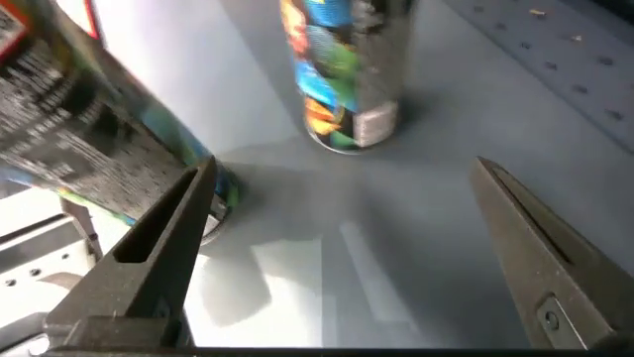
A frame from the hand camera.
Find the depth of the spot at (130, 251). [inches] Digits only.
3.4
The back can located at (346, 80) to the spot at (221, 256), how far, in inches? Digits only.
5.8
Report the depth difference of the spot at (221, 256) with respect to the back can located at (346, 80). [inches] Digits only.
2.2
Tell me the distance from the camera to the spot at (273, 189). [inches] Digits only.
9.5
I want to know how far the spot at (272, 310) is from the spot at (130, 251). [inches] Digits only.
5.5
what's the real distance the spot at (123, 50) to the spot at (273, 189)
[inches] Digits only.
9.6
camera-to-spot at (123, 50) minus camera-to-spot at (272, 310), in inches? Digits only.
5.2
